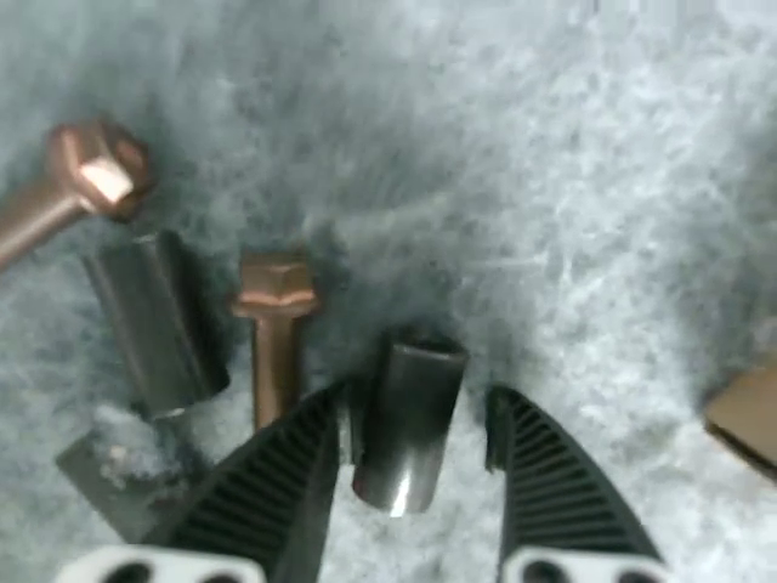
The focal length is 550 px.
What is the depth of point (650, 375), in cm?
11.3
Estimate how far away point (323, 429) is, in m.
0.102
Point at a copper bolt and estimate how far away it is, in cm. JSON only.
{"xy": [276, 296], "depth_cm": 10.1}
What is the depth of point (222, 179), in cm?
10.8
